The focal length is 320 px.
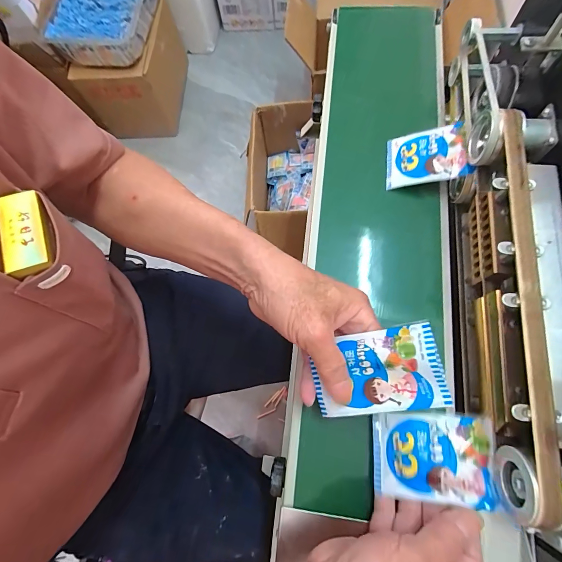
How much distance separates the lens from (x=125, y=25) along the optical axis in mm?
933

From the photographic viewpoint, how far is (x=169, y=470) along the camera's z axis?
0.42m

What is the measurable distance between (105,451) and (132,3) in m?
1.23

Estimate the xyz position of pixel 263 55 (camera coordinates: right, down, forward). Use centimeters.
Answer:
(-7.7, -98.2, 139.4)

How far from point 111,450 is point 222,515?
0.19m

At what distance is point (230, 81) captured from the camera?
1.36 metres

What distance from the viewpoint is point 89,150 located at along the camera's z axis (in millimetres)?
271

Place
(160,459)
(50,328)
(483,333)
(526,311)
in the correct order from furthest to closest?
(160,459), (483,333), (526,311), (50,328)

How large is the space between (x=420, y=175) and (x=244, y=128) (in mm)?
1049

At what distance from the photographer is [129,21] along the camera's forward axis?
37.12 inches

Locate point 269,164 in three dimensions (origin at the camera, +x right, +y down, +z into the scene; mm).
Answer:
(-40, -394, 1086)

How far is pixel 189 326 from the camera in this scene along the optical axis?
0.48 meters

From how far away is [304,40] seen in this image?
1.00 meters

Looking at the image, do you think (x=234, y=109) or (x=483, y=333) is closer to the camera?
(x=483, y=333)

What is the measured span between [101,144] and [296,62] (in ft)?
4.48

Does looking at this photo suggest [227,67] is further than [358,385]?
Yes

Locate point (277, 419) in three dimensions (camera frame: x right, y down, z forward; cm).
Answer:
(-0.9, 40.3, 93.2)

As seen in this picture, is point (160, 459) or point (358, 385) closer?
point (358, 385)

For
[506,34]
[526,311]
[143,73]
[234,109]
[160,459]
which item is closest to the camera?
[526,311]

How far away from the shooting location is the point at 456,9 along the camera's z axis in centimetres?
106.6

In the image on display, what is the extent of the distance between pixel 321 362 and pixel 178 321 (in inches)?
11.45

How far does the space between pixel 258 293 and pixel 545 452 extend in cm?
22.9

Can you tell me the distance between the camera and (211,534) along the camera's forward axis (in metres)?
0.40
